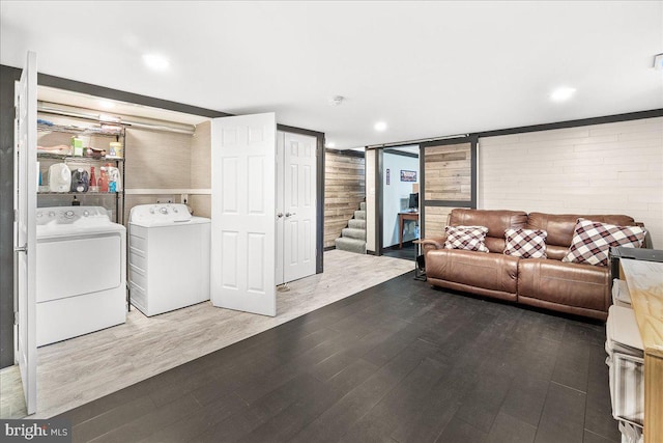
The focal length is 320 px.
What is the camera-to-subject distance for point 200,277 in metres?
3.59

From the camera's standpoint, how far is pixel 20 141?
2.04 meters

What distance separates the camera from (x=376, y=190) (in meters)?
6.14

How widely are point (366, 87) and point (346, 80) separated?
0.25 metres

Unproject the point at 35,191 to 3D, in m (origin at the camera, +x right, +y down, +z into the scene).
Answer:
(-1.61, -0.16, 1.73)

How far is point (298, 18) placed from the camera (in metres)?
1.72

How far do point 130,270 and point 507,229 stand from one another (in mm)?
4594

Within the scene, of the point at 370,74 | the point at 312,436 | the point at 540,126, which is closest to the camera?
the point at 312,436

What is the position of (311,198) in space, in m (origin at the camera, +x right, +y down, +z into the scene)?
(-0.31, -0.34, 4.80)

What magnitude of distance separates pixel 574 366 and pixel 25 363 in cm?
357

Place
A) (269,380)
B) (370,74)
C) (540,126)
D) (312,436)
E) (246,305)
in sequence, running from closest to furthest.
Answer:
(312,436)
(269,380)
(370,74)
(246,305)
(540,126)

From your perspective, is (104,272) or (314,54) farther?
(104,272)

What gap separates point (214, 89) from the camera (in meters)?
2.88

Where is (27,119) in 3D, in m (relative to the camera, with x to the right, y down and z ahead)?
(-1.63, -0.54, 1.70)

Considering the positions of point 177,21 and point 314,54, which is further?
point 314,54

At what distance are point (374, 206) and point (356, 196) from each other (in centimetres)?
122

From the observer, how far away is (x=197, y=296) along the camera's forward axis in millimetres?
3574

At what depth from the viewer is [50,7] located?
163 cm

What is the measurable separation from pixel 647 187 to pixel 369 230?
3990 mm

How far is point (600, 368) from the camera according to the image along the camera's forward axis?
226 centimetres

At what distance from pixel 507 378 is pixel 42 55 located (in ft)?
12.6

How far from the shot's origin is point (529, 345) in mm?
2613

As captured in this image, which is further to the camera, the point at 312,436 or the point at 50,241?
the point at 50,241
